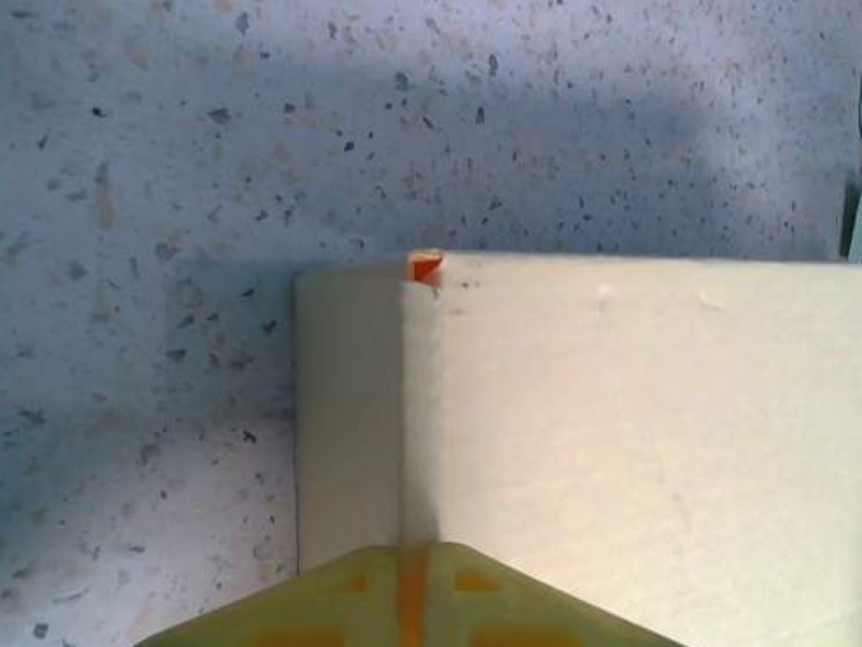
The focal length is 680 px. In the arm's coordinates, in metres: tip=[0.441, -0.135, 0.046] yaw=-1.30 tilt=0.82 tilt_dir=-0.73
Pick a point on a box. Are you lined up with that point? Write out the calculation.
Box: at (663, 441)
Spot straight below the gripper: (297, 528)
Error right in the image ≈ 0.045 m
Error up in the image ≈ 0.014 m
Image right, in the arm's axes = (cos(yaw), sin(yaw)) = (cos(-1.30), sin(-1.30)) = (0.267, -0.964)
Image up, in the arm's axes = (-sin(yaw), cos(yaw)) = (0.964, 0.267)
Move = error right × image right + error up × image up = 0.045 × (0.267, -0.964) + 0.014 × (0.964, 0.267) = (0.026, -0.040) m
Target = tip + move = (0.441, -0.135) + (0.026, -0.040) = (0.467, -0.175) m
Length of the move = √(0.026² + (-0.040)²) = 0.048 m
Lined up (within 0.02 m)? 0.048 ≥ 0.02, so no
